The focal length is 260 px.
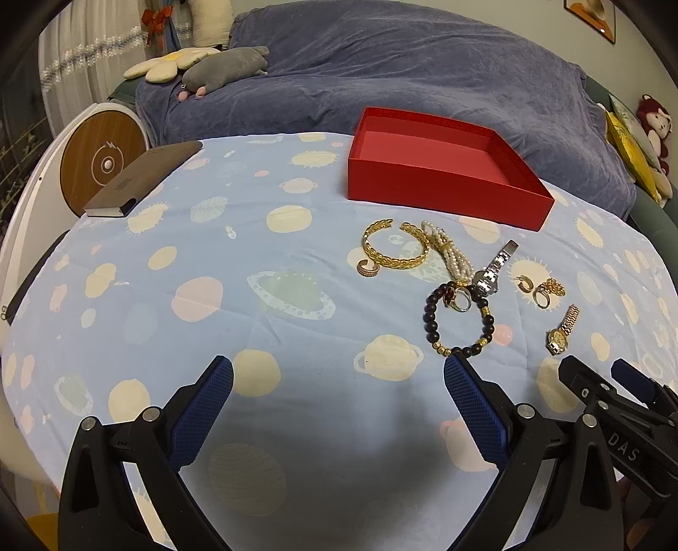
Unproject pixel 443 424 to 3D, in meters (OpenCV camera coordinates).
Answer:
(0.063, 0.085, 0.136)

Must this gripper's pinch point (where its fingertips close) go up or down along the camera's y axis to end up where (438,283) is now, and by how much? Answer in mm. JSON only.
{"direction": "up", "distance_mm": 36}

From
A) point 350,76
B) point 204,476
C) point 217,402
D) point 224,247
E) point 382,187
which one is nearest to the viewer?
point 217,402

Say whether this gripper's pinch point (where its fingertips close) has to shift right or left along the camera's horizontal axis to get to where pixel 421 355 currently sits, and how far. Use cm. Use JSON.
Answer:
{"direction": "right", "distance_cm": 5.4}

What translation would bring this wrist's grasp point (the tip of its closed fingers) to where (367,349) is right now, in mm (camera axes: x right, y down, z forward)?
(18, 8, 38)

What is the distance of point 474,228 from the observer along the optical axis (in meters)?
0.249

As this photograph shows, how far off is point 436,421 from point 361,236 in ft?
0.545

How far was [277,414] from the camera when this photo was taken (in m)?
0.140

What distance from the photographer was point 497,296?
0.646ft

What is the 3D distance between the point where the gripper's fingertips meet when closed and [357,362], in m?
0.037

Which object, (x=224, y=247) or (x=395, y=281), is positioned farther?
(x=224, y=247)

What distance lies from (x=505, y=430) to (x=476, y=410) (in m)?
0.019

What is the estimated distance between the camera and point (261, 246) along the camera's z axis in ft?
0.744

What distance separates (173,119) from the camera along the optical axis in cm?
76.0

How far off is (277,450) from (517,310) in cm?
21.1

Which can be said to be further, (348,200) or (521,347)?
(348,200)

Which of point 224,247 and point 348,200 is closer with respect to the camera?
point 224,247

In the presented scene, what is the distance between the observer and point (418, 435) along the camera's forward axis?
0.133m

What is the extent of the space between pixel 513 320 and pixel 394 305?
0.104 metres

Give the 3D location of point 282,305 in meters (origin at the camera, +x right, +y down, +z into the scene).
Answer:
(-0.043, 0.015, 0.189)

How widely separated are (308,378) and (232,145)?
16.48 inches

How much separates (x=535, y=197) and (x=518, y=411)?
259mm

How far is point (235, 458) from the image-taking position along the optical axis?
121 millimetres

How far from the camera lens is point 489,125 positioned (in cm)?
63.5

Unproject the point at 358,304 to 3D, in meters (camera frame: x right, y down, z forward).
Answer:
(0.013, 0.014, 0.191)

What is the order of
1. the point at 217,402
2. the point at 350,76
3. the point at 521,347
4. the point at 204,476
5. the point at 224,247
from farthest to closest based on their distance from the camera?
1. the point at 350,76
2. the point at 224,247
3. the point at 521,347
4. the point at 204,476
5. the point at 217,402

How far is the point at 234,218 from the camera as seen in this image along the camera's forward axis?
0.253 metres
